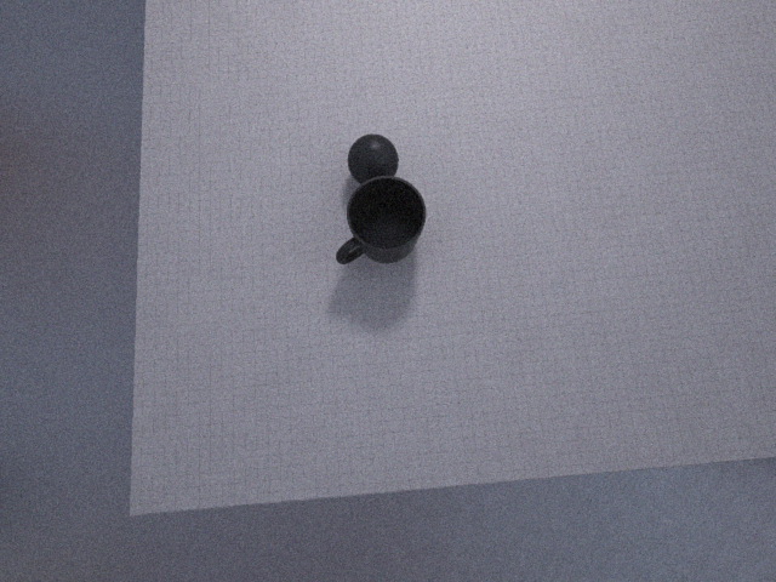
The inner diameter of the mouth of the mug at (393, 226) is 7.3 cm.
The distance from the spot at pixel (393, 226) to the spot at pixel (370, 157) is 7.9 cm.
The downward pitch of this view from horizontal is 80 deg.
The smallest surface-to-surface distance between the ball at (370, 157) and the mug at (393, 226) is 1.1 cm.
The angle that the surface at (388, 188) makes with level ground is 87 deg.
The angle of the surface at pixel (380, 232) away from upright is 90 deg.
